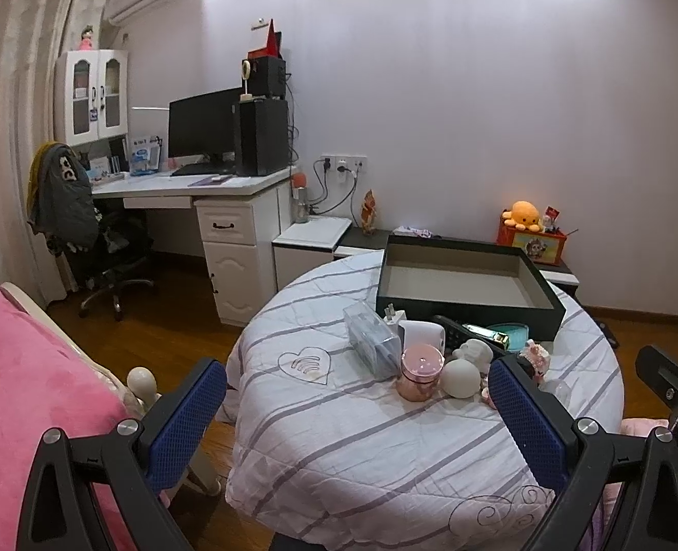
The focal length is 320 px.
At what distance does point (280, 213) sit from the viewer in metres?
1.52

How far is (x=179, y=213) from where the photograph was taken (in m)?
2.02

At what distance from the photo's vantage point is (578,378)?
310 mm

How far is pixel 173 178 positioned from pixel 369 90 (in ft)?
3.84

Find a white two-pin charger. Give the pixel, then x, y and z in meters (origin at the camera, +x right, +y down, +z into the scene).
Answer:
(392, 315), at (0.067, 0.051, 0.393)

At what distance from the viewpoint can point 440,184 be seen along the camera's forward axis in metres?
1.52

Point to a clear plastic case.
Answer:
(371, 340)

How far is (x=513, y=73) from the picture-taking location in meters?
1.15

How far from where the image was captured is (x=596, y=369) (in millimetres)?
318

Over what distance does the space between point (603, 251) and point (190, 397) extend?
6.825 feet

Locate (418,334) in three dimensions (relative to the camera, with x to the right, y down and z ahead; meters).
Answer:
(0.092, 0.069, 0.356)

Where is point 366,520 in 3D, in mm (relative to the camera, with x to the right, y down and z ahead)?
(22, 224, 224)

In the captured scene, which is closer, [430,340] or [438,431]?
[438,431]

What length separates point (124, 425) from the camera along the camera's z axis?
0.219 ft

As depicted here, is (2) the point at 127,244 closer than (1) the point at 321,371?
No

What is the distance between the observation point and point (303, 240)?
147.1 cm

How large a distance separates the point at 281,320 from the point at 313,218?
52.82 inches

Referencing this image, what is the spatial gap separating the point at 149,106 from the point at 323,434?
7.859 ft

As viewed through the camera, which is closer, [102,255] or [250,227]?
[250,227]
